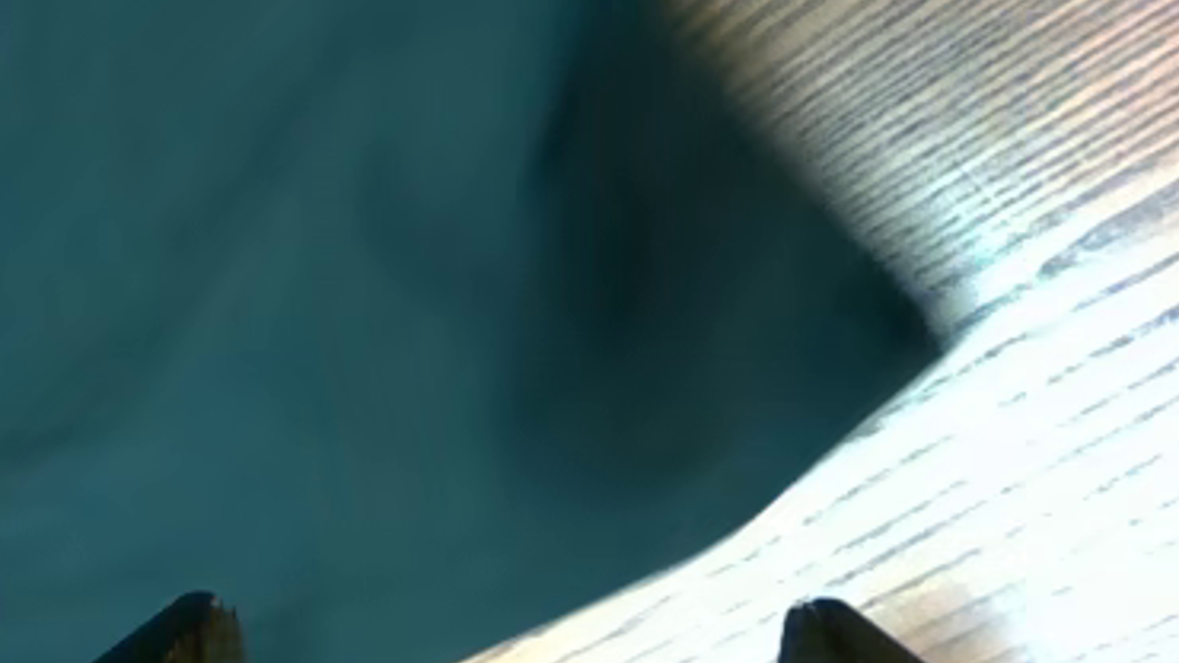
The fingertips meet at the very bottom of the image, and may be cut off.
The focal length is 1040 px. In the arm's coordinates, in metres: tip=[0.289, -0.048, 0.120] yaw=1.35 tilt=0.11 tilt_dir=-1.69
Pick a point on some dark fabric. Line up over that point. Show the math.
Dark fabric: at (151, 227)
Going straight down, the gripper lands at: (581, 177)
Gap right in the image ≈ -0.094 m
Gap up in the image ≈ -0.016 m
Image right, in the arm's axes = (cos(yaw), sin(yaw)) = (cos(1.35), sin(1.35)) = (0.219, 0.976)
Image up, in the arm's axes = (-sin(yaw), cos(yaw)) = (-0.976, 0.219)
Move = gap right × image right + gap up × image up = -0.094 × (0.219, 0.976) + (-0.016) × (-0.976, 0.219) = (-0.005, -0.095) m
New position = tip + move = (0.289, -0.048) + (-0.005, -0.095) = (0.284, -0.143) m
Length of the move = √((-0.005)² + (-0.095)²) = 0.095 m
Lined up to begin with (within 0.02 m)? 0.095 ≥ 0.02, so no
